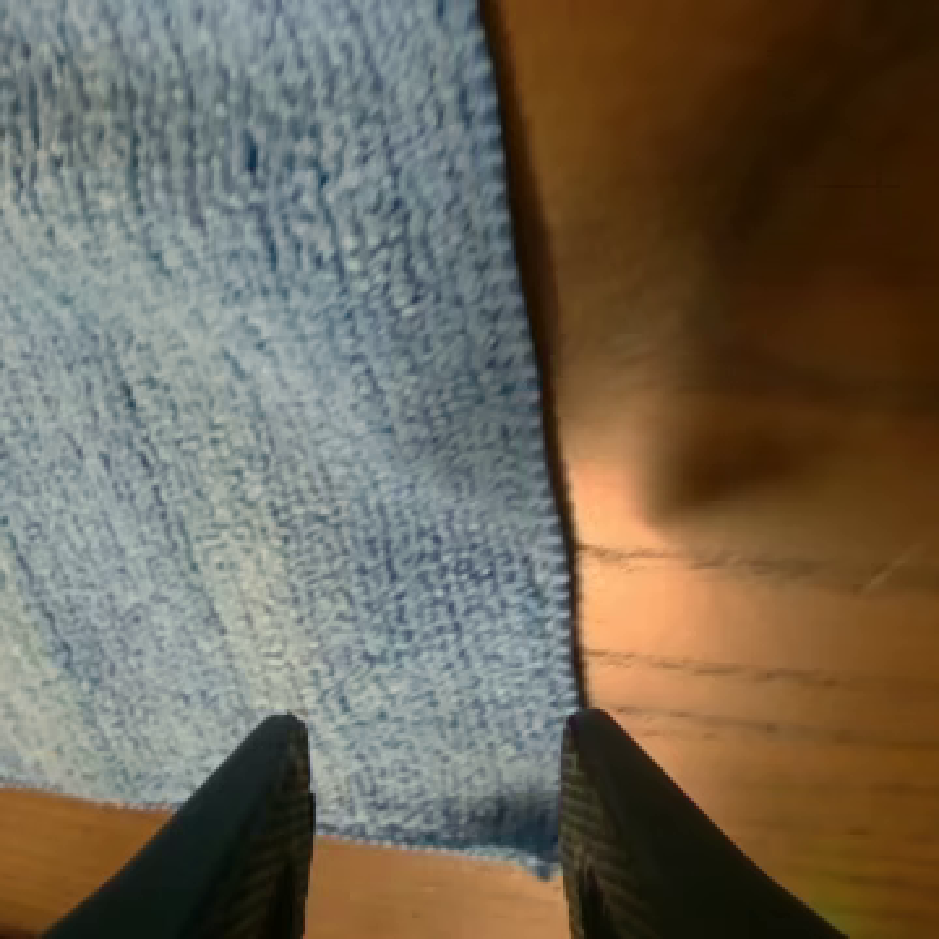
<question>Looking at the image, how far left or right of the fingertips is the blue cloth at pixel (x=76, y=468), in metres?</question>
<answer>left: 0.058 metres</answer>
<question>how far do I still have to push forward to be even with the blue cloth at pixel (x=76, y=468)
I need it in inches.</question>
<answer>about 2.1 inches</answer>
